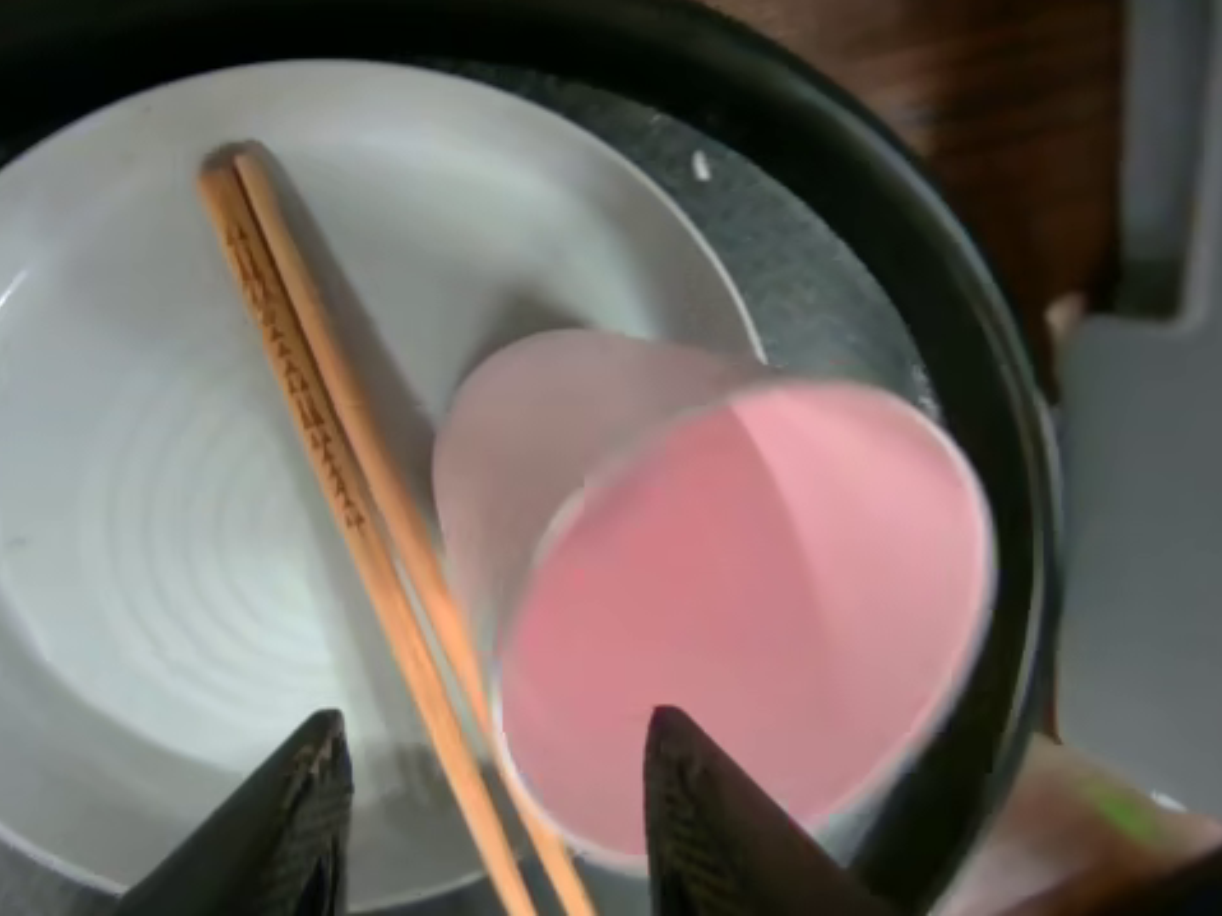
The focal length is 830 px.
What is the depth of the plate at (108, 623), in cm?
17.0
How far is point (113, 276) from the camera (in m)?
0.157
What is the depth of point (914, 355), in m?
0.210
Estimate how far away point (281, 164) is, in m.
0.157
